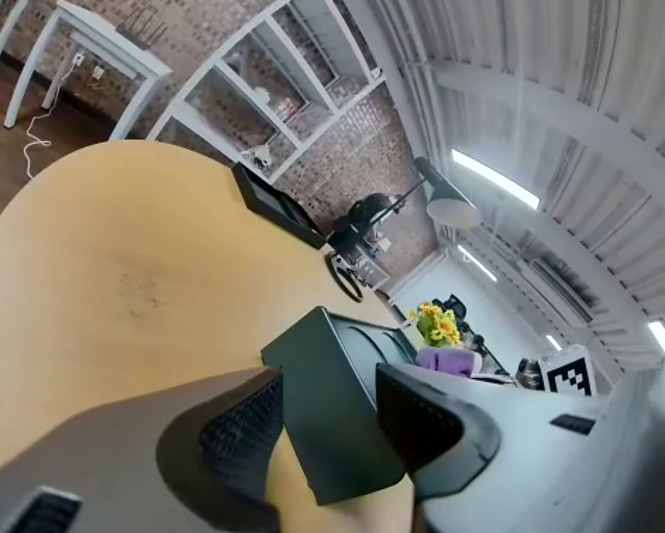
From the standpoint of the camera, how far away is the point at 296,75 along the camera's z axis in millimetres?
1418

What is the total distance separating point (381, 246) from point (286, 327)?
3343mm

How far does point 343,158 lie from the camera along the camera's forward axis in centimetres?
258.7

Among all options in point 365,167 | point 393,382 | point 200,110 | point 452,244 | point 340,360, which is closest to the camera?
point 393,382

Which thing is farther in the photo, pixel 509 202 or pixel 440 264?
pixel 440 264

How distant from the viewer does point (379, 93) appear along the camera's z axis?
213.1cm

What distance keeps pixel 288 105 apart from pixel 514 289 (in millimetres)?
5589

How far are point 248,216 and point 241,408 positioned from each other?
0.42m

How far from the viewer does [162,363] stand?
115mm

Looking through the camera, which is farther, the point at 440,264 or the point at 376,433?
the point at 440,264

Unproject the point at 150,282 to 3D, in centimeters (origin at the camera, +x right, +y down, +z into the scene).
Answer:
(-15.1, 1.5, 14.6)

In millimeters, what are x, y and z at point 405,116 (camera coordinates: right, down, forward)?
(987, -2047, 2438)

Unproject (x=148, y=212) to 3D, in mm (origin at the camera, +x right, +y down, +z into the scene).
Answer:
(-208, -59, 193)

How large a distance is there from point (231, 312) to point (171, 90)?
226.2 cm

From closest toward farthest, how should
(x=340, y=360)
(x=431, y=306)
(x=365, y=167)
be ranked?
(x=340, y=360), (x=431, y=306), (x=365, y=167)

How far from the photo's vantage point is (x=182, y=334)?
0.14 meters

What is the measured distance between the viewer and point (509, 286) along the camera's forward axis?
412.4 cm

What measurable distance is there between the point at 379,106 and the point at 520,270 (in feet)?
12.50

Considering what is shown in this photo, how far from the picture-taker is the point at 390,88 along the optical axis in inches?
81.94

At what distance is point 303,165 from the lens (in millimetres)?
2416

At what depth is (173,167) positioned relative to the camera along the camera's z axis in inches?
11.94

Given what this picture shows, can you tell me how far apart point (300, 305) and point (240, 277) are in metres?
0.11

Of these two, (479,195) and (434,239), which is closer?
(479,195)
